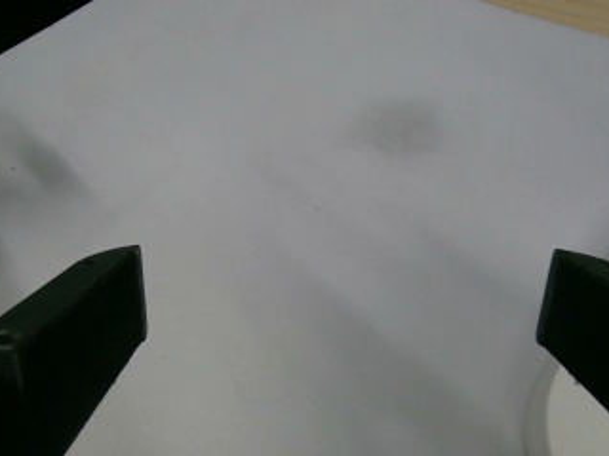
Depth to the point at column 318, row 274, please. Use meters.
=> 0.242 m
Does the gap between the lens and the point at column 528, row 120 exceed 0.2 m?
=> yes
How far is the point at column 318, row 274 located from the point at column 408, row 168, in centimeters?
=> 9.5 cm
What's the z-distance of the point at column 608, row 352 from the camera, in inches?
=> 3.0 in
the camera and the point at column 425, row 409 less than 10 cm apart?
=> no
